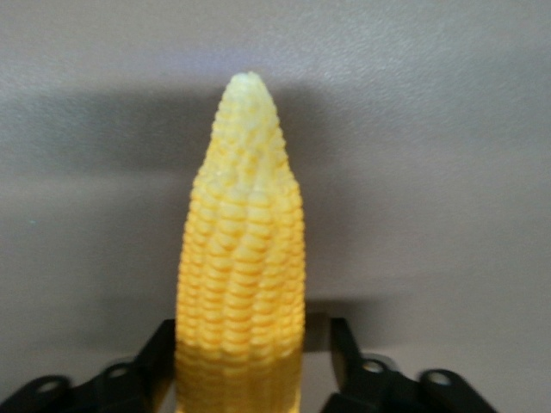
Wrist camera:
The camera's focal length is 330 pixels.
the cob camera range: 4.0 inches
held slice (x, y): held slice not visible
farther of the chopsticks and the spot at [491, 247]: not in the image
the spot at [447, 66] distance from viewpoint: 4.6 inches
